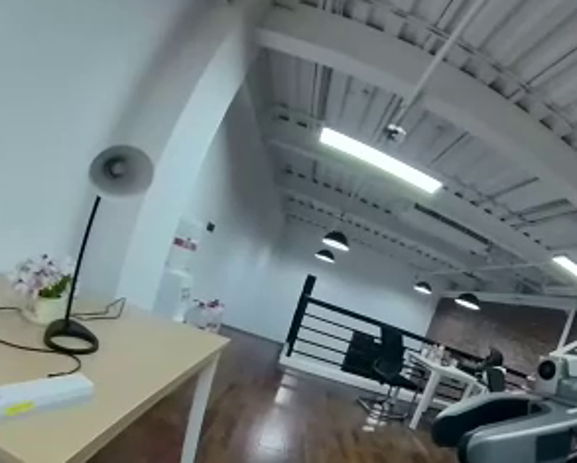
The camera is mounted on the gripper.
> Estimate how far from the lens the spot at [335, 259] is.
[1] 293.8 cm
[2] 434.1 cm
2
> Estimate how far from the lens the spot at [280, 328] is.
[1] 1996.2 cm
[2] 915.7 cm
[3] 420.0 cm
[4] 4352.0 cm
3
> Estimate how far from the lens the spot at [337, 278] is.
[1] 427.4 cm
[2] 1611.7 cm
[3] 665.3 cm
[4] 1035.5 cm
1
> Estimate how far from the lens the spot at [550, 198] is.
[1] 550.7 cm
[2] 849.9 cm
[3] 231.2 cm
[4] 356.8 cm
3
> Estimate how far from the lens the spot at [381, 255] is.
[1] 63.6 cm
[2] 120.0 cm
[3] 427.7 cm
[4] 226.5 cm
3
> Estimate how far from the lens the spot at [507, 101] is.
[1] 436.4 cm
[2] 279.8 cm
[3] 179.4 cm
3
